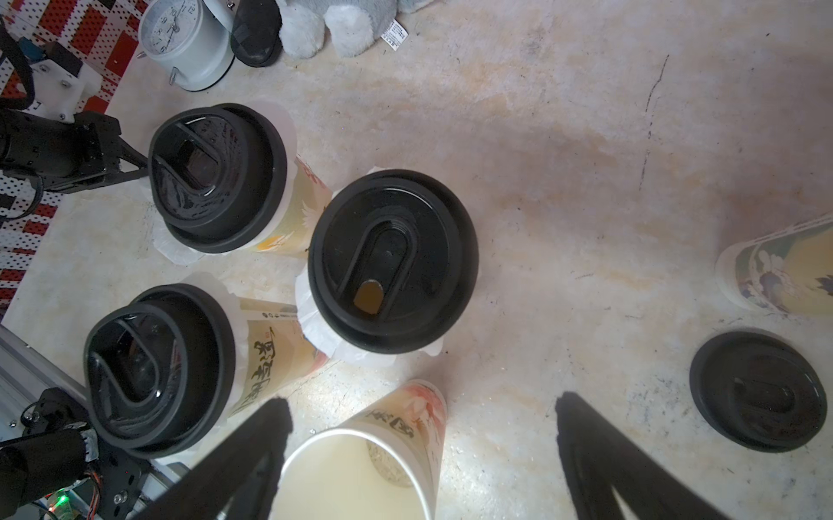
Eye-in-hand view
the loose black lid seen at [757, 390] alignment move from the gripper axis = 278 mm to the right and 113 mm down.
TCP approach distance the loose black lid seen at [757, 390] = 108 mm.
